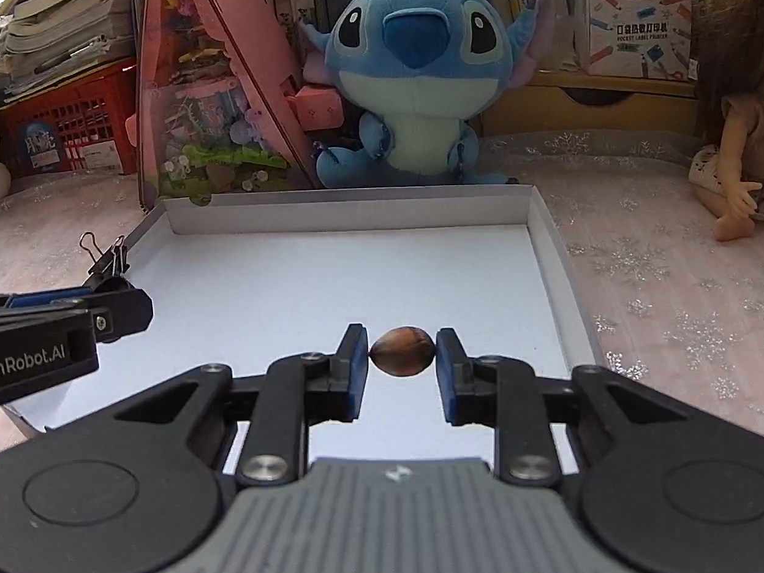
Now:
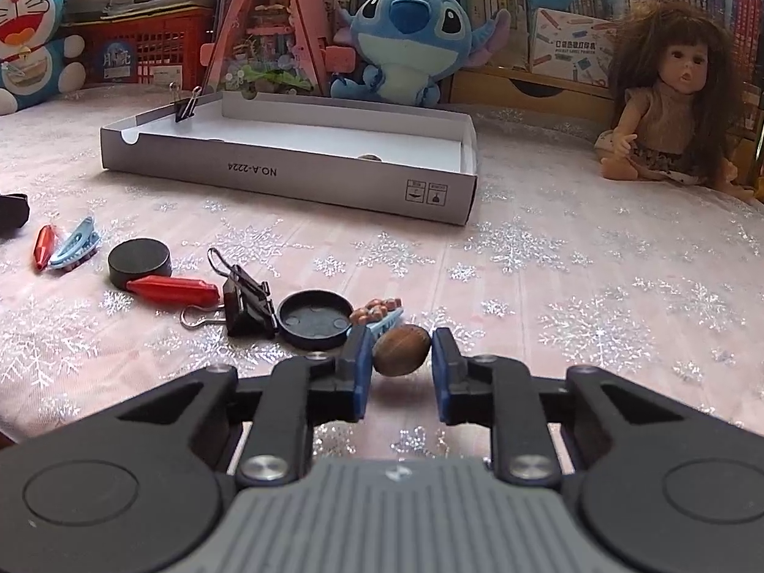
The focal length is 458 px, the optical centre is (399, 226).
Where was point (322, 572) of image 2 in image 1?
on the gripper
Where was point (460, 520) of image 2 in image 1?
on the gripper
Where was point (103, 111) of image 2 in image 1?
[28, 246]
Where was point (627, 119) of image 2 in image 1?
[731, 143]
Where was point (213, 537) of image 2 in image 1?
on the gripper
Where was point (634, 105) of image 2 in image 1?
[739, 122]
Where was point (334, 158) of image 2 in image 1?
hidden
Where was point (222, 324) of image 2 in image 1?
out of view
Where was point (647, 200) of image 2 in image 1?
out of view
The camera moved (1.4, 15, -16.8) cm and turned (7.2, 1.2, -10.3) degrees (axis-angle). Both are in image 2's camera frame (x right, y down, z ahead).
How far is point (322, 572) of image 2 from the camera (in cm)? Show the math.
In image 1: it moves with the camera, so can't triangulate
Depth ≈ 3.8 cm
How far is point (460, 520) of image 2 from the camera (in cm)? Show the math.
In image 1: it moves with the camera, so can't triangulate
Depth ≈ 4.6 cm
